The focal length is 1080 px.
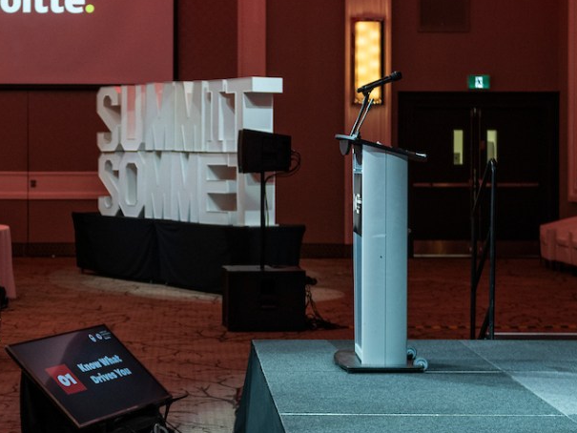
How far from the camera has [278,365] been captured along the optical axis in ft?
16.3

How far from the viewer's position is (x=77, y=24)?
43.1 feet

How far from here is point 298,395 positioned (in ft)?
14.2

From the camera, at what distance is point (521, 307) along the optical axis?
9371 millimetres

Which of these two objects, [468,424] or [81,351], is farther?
[81,351]

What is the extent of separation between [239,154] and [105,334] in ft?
11.1

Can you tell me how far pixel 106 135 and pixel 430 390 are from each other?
813 cm

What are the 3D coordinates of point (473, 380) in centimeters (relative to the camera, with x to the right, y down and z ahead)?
(80, 71, 476)

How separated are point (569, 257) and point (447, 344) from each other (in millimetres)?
6570

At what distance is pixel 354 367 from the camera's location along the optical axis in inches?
190

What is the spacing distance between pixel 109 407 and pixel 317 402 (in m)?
1.06

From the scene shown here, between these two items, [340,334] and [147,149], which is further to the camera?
[147,149]

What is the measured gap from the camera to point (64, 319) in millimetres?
8551

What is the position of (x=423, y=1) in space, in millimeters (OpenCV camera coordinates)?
(1677, -2662, 13292)

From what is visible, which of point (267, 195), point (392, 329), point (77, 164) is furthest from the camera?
point (77, 164)

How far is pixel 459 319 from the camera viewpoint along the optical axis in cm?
863

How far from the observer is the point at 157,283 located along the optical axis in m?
10.8

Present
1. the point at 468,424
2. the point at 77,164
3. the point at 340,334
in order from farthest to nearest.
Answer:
1. the point at 77,164
2. the point at 340,334
3. the point at 468,424

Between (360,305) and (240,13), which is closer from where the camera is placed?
(360,305)

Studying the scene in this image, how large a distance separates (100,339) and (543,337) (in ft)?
9.85

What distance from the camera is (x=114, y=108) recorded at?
12084mm

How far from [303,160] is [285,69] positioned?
116 cm

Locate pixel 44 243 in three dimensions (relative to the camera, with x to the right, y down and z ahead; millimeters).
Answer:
(-3038, 338, 13417)
